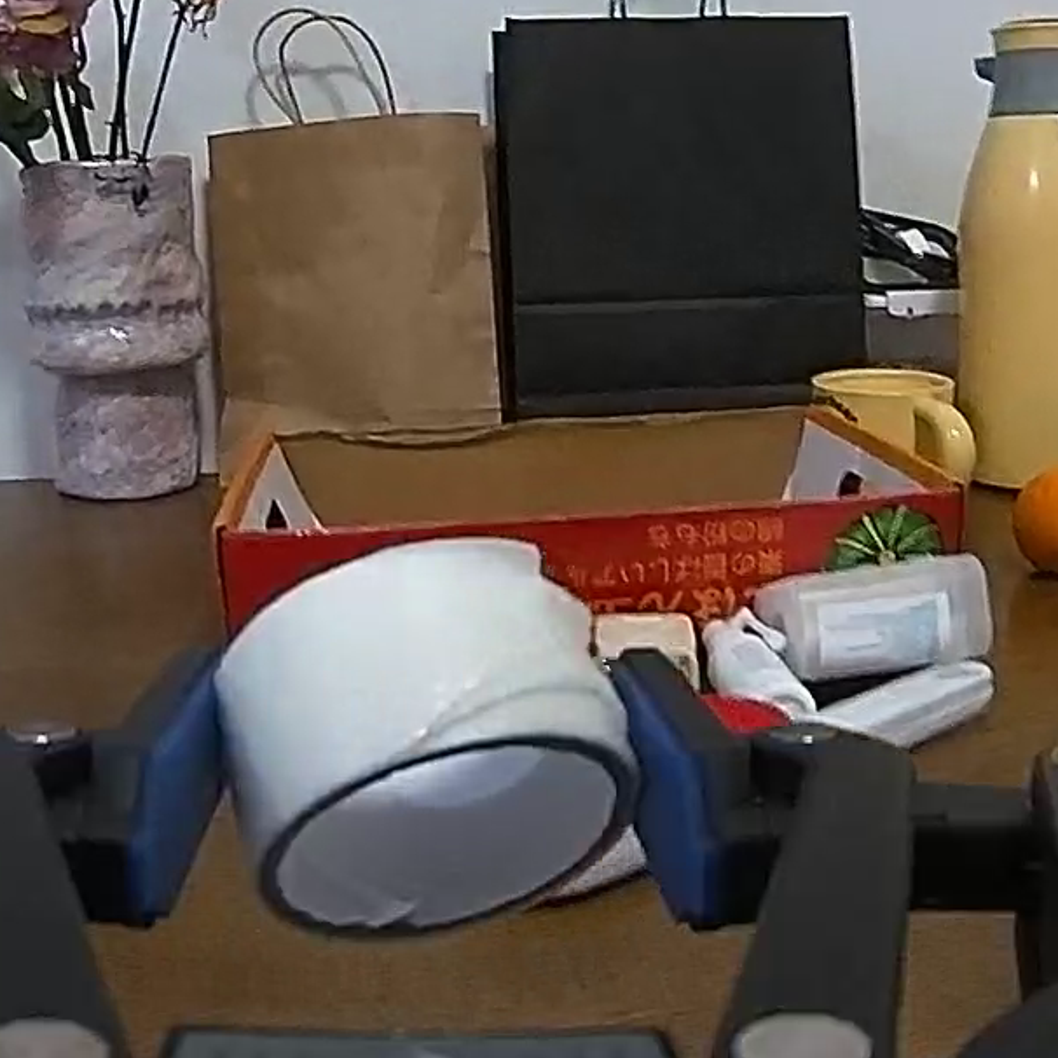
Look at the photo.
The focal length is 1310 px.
Query: On a mirror-reversed display of this view, which side of the white tape roll would the mottled vase show up on, left or right?
[A] left
[B] right
Result: B
Query: Would a depth camera at this viewpoint give the mottled vase a greater depth reading than the white tape roll?
[A] no
[B] yes
Result: B
Query: Would moving the mottled vase rightward in the camera view bring it horizontally closer to the white tape roll?
[A] no
[B] yes
Result: B
Query: Would an on-camera flash light the mottled vase more strongly than the white tape roll?
[A] yes
[B] no
Result: B
